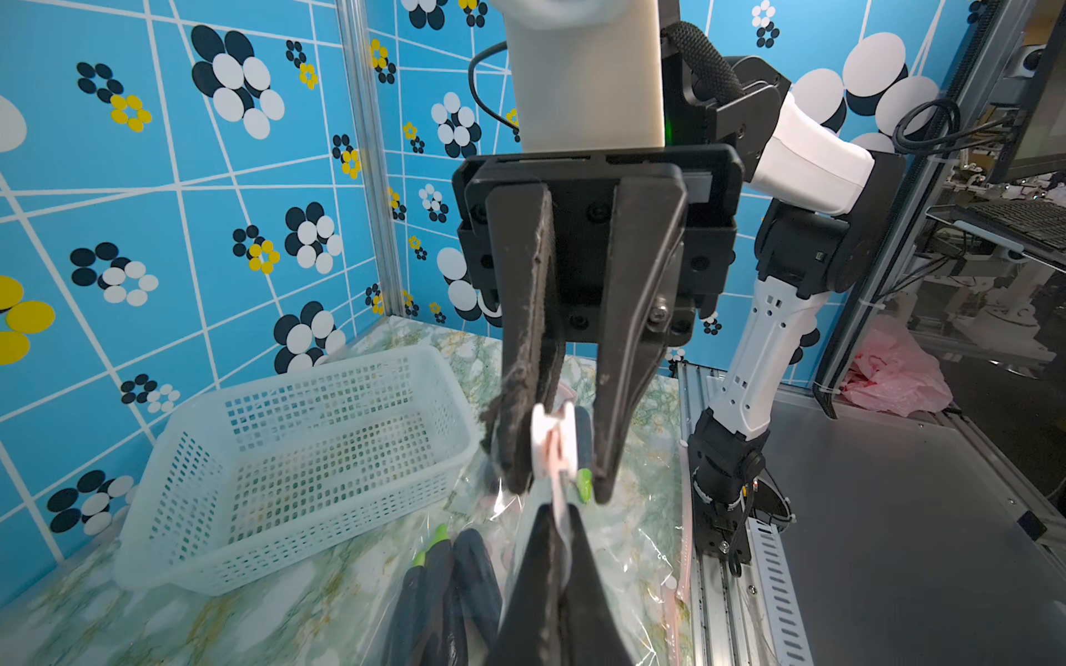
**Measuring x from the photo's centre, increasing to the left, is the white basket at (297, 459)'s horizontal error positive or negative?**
positive

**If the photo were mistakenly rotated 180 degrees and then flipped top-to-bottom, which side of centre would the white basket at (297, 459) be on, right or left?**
right

